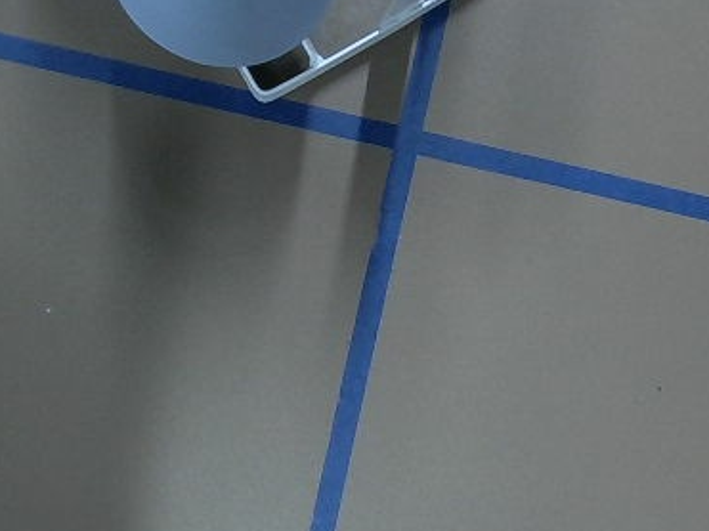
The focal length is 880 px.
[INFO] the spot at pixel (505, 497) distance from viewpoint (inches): 14
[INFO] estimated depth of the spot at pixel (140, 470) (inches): 14
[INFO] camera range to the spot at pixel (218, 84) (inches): 14
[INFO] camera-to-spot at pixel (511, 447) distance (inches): 14
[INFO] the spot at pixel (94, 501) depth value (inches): 14
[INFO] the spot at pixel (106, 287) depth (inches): 14
